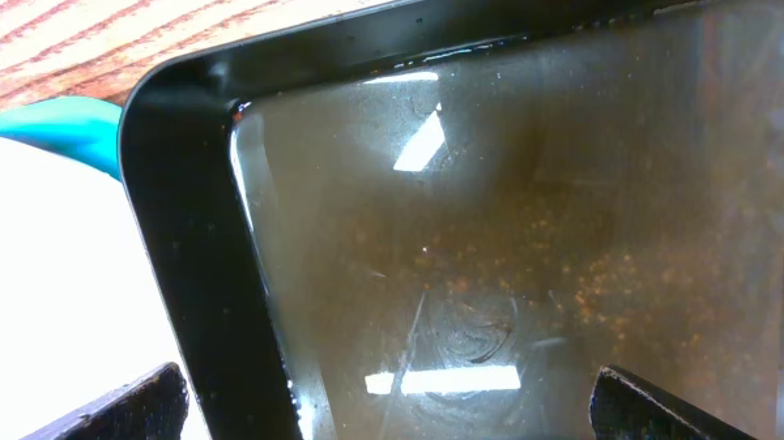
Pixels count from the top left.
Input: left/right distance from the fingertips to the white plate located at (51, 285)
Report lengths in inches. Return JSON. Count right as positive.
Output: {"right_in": -5.6}
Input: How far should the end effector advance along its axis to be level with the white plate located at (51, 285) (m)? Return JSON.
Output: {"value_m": 0.079}
